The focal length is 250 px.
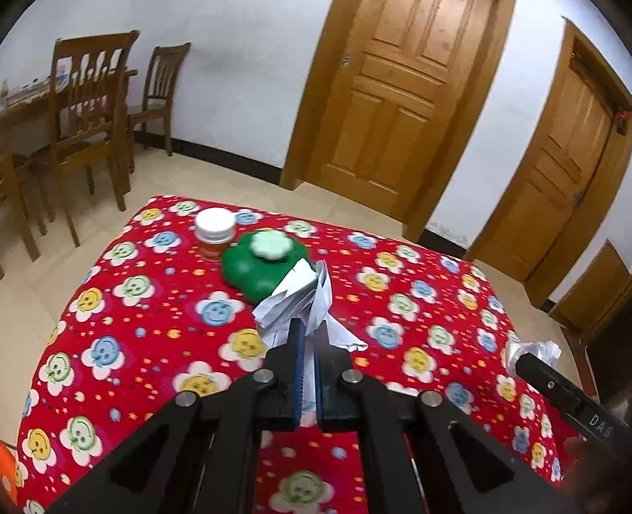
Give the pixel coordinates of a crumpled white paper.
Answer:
(302, 302)

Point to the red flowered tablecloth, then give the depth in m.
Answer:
(149, 318), 0.177 m

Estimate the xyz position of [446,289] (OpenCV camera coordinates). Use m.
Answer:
(0.186, 0.045, 0.324)

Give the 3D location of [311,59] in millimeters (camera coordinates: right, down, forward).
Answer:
(-20, -1119, 1115)

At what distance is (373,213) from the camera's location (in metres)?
1.711

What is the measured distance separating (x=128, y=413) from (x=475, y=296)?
0.439m

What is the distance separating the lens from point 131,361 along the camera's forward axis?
0.144 metres

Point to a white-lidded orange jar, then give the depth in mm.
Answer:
(215, 232), 229 mm

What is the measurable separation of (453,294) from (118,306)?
0.398 metres

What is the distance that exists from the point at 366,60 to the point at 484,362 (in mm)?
1659

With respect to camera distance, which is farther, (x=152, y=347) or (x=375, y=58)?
(x=375, y=58)

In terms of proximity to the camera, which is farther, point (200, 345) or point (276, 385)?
point (200, 345)

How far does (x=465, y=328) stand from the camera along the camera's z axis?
0.891 ft

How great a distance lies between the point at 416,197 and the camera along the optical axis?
5.135 ft

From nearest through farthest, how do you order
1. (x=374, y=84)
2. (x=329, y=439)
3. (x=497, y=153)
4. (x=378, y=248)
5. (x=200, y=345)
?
(x=329, y=439)
(x=200, y=345)
(x=378, y=248)
(x=497, y=153)
(x=374, y=84)

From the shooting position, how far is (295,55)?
112.1 cm

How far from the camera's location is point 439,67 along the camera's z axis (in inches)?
42.46

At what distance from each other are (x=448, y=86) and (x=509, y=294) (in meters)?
1.519

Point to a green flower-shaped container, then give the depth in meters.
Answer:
(261, 265), 0.231 meters

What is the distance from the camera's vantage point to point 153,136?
1612 mm

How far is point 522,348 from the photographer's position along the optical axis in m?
0.131
